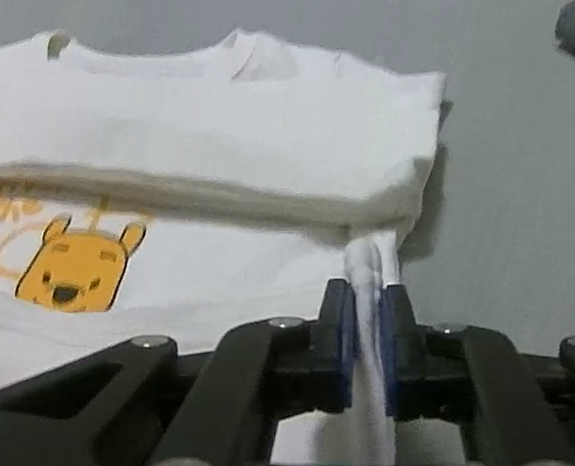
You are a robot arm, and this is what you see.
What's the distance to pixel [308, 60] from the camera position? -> About 358 mm.
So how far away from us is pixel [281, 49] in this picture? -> About 368 mm.
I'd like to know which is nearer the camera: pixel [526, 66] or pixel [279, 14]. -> Pixel [526, 66].
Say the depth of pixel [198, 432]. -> About 72 mm.
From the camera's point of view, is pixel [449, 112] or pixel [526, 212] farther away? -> Pixel [449, 112].
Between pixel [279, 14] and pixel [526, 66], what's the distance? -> About 176 mm.
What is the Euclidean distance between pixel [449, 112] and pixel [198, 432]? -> About 285 mm.
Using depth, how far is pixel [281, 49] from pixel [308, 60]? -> About 22 mm.
